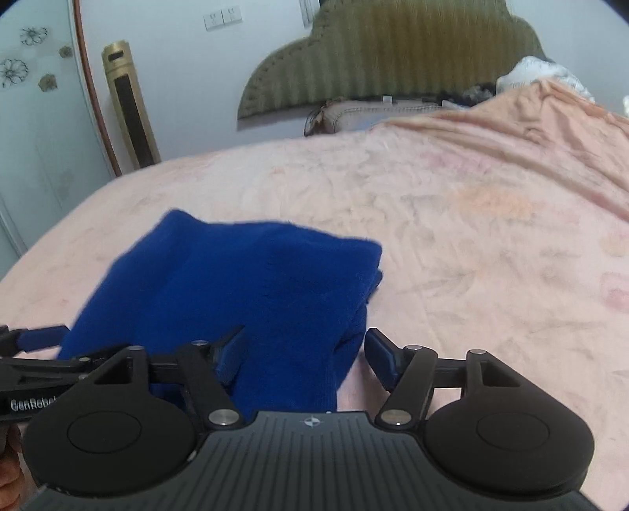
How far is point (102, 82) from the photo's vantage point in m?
1.000

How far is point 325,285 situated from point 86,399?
0.143m

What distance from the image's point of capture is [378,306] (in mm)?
199

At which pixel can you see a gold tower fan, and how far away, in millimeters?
(130, 110), 930 millimeters

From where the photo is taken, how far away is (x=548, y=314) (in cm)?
15.5

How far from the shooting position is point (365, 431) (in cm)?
5.3

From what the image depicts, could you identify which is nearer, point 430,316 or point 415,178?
point 430,316

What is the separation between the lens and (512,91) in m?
0.490

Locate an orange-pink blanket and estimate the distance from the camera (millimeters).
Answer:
(531, 130), 398 millimeters

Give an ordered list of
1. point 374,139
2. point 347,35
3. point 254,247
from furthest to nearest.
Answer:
point 347,35 > point 374,139 > point 254,247

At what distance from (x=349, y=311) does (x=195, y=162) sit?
0.566 metres

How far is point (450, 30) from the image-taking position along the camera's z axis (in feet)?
3.209

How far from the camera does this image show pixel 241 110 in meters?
1.198

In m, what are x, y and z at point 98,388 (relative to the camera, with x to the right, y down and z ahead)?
(-0.054, 0.032, 0.055)

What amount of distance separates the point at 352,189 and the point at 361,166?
0.081 meters

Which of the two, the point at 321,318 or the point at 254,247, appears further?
the point at 254,247

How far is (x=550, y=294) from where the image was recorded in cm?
16.6

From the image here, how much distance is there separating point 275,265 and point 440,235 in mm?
150

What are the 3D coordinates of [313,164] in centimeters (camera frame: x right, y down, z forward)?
(0.4, -15.2, 43.6)
